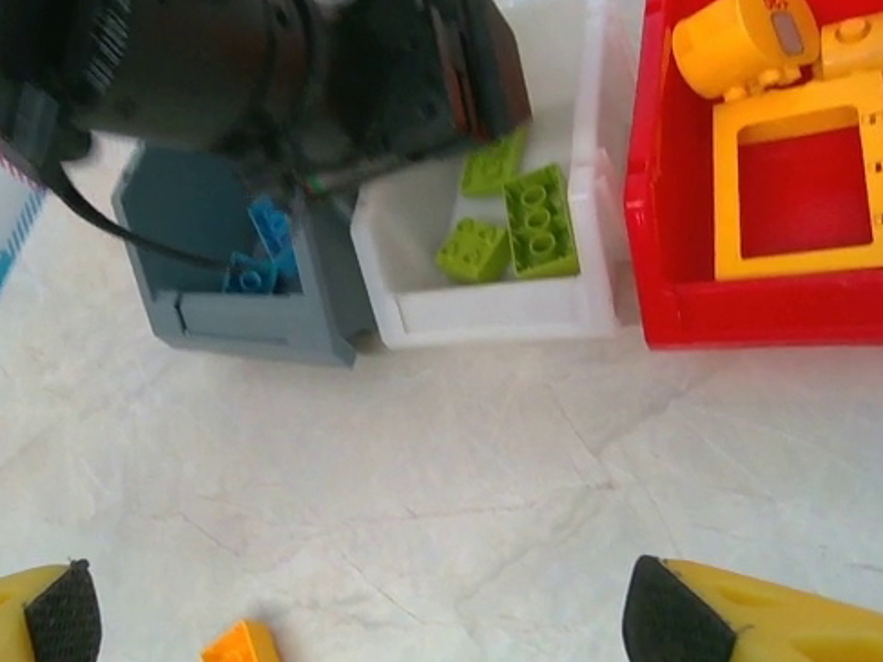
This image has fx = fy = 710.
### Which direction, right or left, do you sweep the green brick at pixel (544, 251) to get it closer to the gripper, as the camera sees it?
left

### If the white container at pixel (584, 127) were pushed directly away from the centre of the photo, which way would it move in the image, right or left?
right

